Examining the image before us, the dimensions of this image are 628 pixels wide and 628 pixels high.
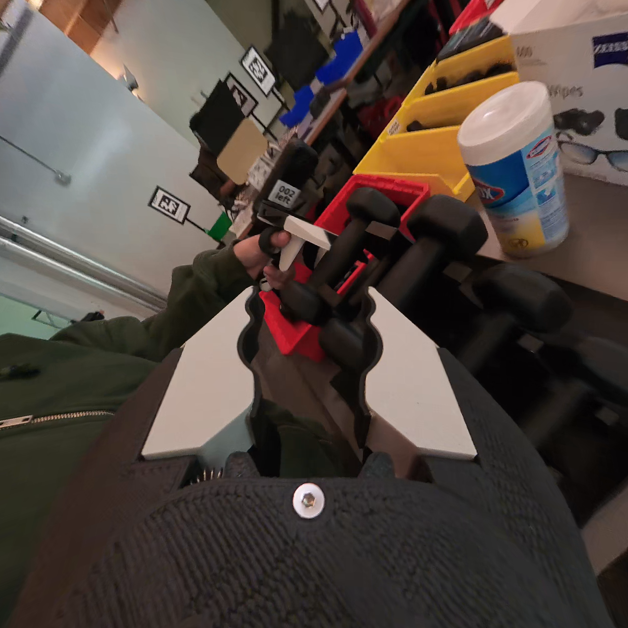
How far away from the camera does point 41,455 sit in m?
0.234

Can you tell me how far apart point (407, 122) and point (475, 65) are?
0.161m

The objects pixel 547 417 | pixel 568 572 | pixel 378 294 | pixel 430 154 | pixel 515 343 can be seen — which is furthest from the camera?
pixel 430 154

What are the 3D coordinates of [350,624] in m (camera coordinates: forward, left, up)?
(0.038, -0.005, -0.043)

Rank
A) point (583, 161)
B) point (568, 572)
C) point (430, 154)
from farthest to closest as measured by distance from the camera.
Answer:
point (430, 154) > point (583, 161) > point (568, 572)

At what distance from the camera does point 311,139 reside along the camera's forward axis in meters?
1.671

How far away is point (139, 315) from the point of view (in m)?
4.460

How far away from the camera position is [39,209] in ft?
11.457

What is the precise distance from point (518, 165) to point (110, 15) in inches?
300.22

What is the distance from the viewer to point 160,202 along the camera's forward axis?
2.403 m

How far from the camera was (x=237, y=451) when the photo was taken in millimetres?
70

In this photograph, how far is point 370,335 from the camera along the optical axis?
4.04 inches

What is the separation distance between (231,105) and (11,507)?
6.072 ft

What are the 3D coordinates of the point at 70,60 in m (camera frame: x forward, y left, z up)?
(3.083, 2.805, 2.925)

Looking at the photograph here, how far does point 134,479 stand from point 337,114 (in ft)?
8.178

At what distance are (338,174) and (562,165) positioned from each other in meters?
2.662

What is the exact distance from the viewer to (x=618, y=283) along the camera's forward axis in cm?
33.1

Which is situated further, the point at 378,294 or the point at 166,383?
the point at 378,294

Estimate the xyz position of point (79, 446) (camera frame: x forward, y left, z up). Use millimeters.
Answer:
(249, 216, -122)

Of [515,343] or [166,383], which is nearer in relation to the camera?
[166,383]

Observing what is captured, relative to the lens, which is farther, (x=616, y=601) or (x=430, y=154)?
(x=430, y=154)

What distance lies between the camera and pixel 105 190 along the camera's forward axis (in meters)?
3.702

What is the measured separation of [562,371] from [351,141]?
2.491 metres
